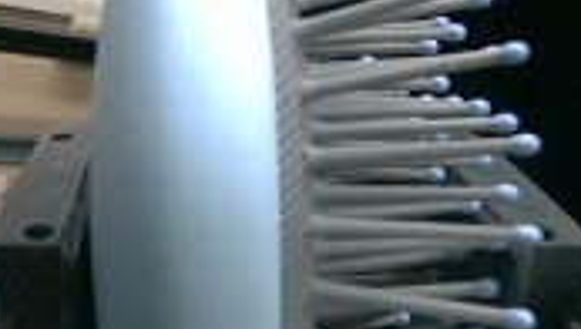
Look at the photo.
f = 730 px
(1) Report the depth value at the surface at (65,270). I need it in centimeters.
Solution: 7.8 centimeters
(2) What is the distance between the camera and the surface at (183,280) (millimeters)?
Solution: 68 millimeters
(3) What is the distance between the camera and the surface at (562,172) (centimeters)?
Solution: 132.5 centimeters
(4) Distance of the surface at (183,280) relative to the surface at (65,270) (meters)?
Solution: 0.018 meters
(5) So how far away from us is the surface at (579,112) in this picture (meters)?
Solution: 1.298 meters
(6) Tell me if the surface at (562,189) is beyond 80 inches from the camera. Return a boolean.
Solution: false
